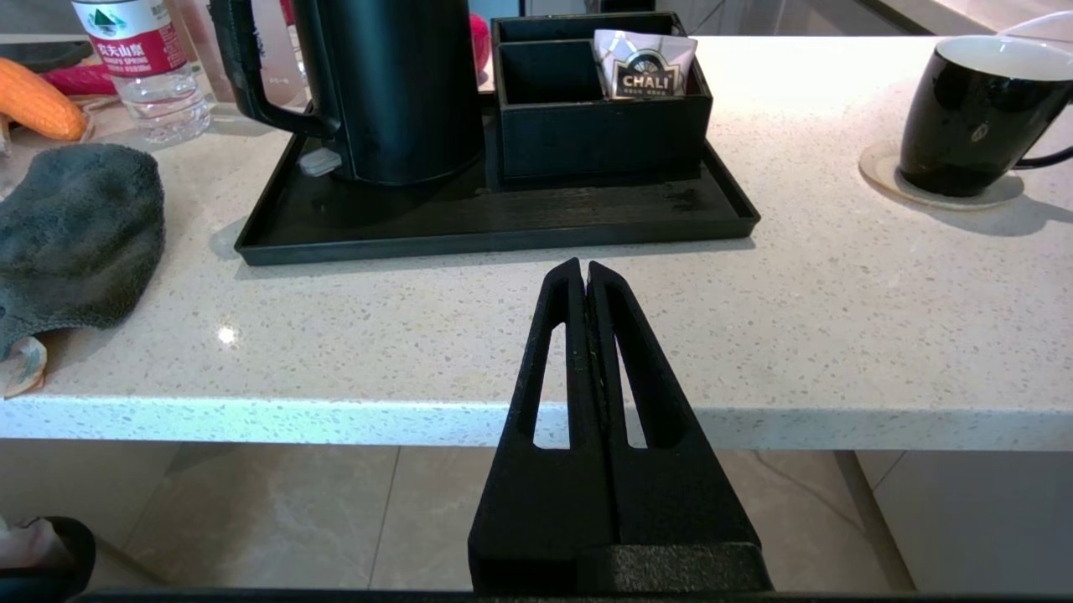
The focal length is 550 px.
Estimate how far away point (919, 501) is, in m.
0.946
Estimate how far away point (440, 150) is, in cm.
43.3
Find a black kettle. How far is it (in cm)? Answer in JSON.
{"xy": [394, 84], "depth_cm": 38.8}
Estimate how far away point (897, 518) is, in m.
1.006
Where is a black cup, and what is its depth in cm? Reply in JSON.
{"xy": [972, 110], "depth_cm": 37.9}
